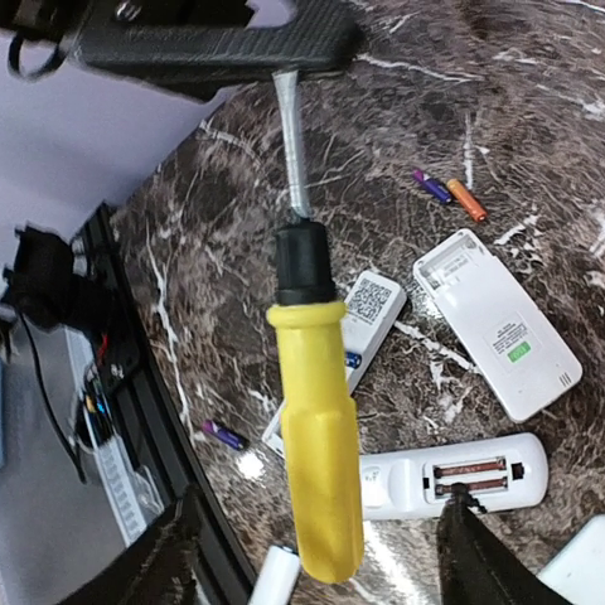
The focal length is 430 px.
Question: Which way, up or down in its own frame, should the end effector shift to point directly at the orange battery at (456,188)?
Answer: up

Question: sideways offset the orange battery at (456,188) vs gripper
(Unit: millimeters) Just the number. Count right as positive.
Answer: +108

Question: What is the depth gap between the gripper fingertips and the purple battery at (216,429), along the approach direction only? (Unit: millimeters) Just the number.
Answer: 200

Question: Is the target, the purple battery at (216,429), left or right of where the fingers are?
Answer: left

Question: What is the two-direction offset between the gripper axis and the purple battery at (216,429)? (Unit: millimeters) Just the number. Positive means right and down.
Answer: -85, +154

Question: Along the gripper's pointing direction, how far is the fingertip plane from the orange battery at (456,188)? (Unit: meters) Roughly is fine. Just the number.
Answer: 0.26

